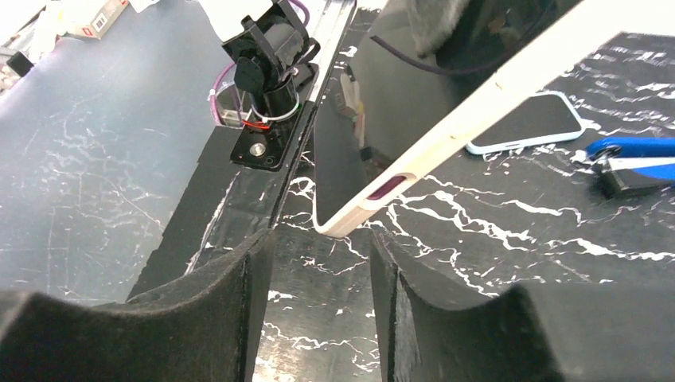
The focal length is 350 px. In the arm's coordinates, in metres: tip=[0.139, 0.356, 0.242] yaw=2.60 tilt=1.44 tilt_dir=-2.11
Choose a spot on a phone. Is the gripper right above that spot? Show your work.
Phone: pixel (542, 122)
Spot straight below the gripper: (319, 235)
Gap right in the picture: about 0.263 m
Gap up in the picture: about 0.241 m
Picture right, in the arm's axes = (cos(yaw), sin(yaw)) = (cos(2.60), sin(2.60)) = (-0.857, 0.516)
Picture up, in the arm's axes = (-sin(yaw), cos(yaw)) = (-0.516, -0.857)
Move = gap right * picture right + gap up * picture up = 0.263 * (-0.857, 0.516) + 0.241 * (-0.516, -0.857) = (-0.350, -0.071) m
New position = tip + move = (0.139, 0.356) + (-0.350, -0.071) = (-0.211, 0.285) m
Distance to move = sqrt((-0.350)^2 + (-0.071)^2) = 0.357 m
Lined up (within 0.02 m)? 0.357 >= 0.02, so no
